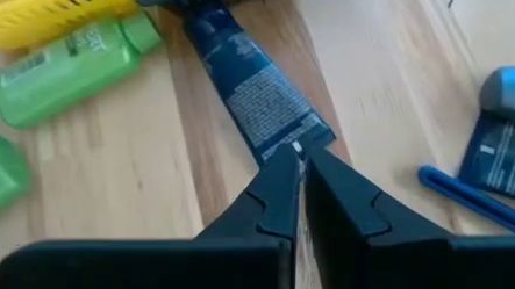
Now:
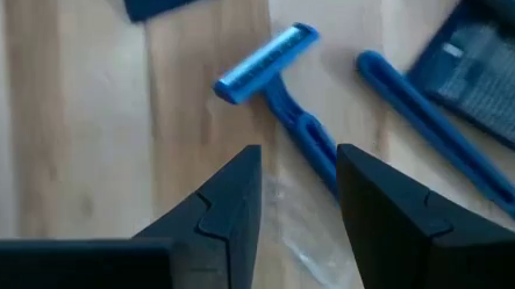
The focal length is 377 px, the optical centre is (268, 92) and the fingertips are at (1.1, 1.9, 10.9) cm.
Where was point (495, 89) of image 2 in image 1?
out of view
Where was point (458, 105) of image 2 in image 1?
[504, 188]
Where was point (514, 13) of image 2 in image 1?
out of view
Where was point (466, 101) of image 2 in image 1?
[508, 184]
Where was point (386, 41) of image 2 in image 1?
[436, 156]
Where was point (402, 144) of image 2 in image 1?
[472, 224]
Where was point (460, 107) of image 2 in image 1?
[506, 190]
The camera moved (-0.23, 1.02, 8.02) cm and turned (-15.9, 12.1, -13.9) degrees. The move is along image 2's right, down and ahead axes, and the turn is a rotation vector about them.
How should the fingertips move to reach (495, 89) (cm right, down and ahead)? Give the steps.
In image 1: out of view, so can't triangulate
Estimated depth ≈ 13.9 cm
Right of the camera = (x - centre x) * depth / focal length = (495 - 268) * 13.9 / 377 = 8.4 cm
Down from the camera = (y - centre y) * depth / focal length = (89 - 92) * 13.9 / 377 = -0.1 cm
Offset = (right, down, depth) - fingertips = (8.4, -0.1, 13.9) - (1.1, 1.9, 10.9) = (7.3, -2.0, 3.0) cm
Between the fingers? no
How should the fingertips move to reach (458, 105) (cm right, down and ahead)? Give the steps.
In image 1: (504, 188)
Lens distortion: small
With the camera's turn undone = (504, 188) rotated by (15.9, -12.1, 13.9) degrees = (384, 116)
Shift in x = 384 - 458 = -74 px
Pixels from centre = 384 - 268 = 116 px
Depth = (focal length * move right - pixels from centre * move ahead) / shift = (377 * (-0.23) - 116 * 8.02) / (-74) = (-86.71 - 930.32) / (-74) = -1017.03 / (-74) = 13.7 cm
Right of the camera = (x - centre x) * depth / focal length = (458 - 268) * 13.7 / 377 = 6.9 cm
Down from the camera = (y - centre y) * depth / focal length = (105 - 92) * 13.7 / 377 = 0.5 cm
Offset = (right, down, depth) - fingertips = (6.9, 0.5, 13.7) - (1.1, 1.9, 10.9) = (5.8, -1.4, 2.8) cm
Between the fingers? no
